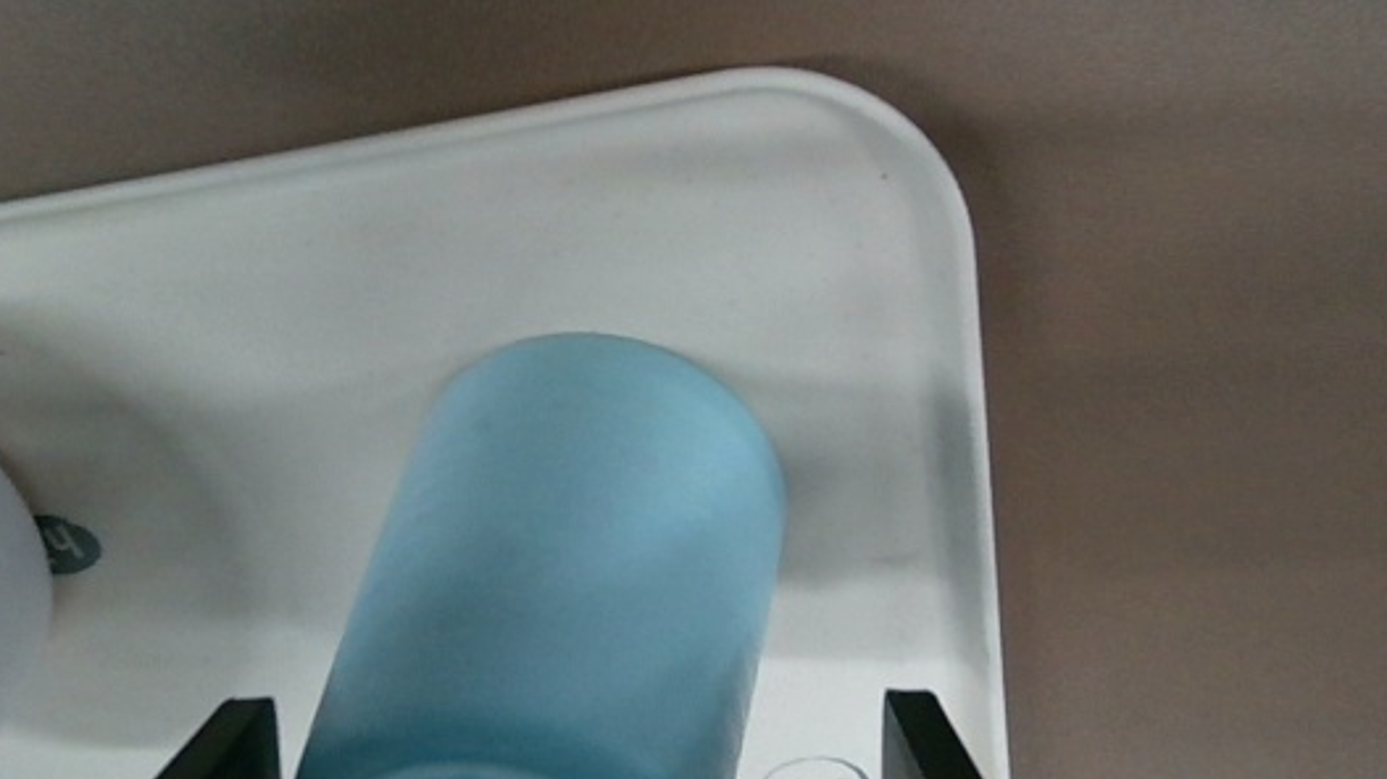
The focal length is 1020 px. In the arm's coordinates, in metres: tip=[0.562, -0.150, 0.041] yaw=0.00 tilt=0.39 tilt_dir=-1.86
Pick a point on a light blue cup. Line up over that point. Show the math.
Light blue cup: at (517, 775)
Where the gripper would land: (625, 527)
Offset right in the picture ≈ 0.000 m
Offset up in the picture ≈ 0.031 m (as if seen from straight overhead; perspective puts the point's pixel below the landing spot)
Picture right, in the arm's axes = (cos(yaw), sin(yaw)) = (cos(0.00), sin(0.00)) = (1.000, 0.000)
Picture up, in the arm's axes = (-sin(yaw), cos(yaw)) = (0.000, 1.000)
Move = offset right * picture right + offset up * picture up = 0.000 * (1.000, 0.000) + 0.031 * (0.000, 1.000) = (0.000, 0.031) m
Goal = tip + move = (0.562, -0.150) + (0.000, 0.031) = (0.562, -0.119) m
Distance to move = sqrt(0.000^2 + 0.031^2) = 0.031 m
Already lined up (within 0.02 m)? 0.031 >= 0.02, so no
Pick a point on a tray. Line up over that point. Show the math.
Tray: at (201, 361)
Where the gripper would land: (625, 527)
Offset right in the picture ≈ -0.083 m
Offset up in the picture ≈ 0.036 m
Picture right, in the arm's axes = (cos(yaw), sin(yaw)) = (cos(0.00), sin(0.00)) = (1.000, 0.000)
Picture up, in the arm's axes = (-sin(yaw), cos(yaw)) = (0.000, 1.000)
Move = offset right * picture right + offset up * picture up = -0.083 * (1.000, 0.000) + 0.036 * (0.000, 1.000) = (-0.083, 0.036) m
Goal = tip + move = (0.562, -0.150) + (-0.083, 0.036) = (0.479, -0.114) m
Distance to move = sqrt((-0.083)^2 + 0.036^2) = 0.090 m
Already lined up (within 0.02 m)? 0.090 >= 0.02, so no
